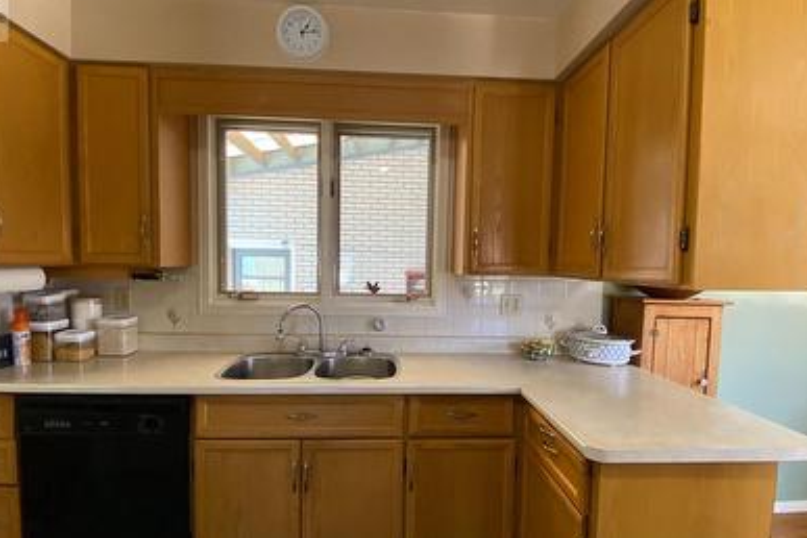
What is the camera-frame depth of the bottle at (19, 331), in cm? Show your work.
Edge pixels: (18, 303), (23, 368)
Actual span across the line of sight ≈ 28.7 cm
Span in pixels = √((23 - 18)² + (368 - 303)²) = 65 px
Focal length ≈ 460 px
Depth = focal length · actual span / span in pixels = 460 · 28.7 / 65 = 203.1 cm
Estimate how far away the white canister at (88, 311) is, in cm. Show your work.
Edge pixels: (86, 296), (86, 330)
Actual span across the line of sight ≈ 15.9 cm
Span in pixels = 330 - 296 = 34 px
Depth = focal length · actual span / span in pixels = 460 · 15.9 / 34 = 215.1 cm
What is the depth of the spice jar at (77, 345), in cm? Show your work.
Edge pixels: (52, 345), (96, 345)
Actual span across the line of sight ≈ 20.0 cm
Span in pixels = 96 - 52 = 44 px
Depth = focal length · actual span / span in pixels = 460 · 20.0 / 44 = 209.1 cm
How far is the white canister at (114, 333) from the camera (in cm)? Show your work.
Edge pixels: (96, 335), (138, 335)
Actual span across the line of sight ≈ 20.2 cm
Span in pixels = 138 - 96 = 42 px
Depth = focal length · actual span / span in pixels = 460 · 20.2 / 42 = 221.2 cm
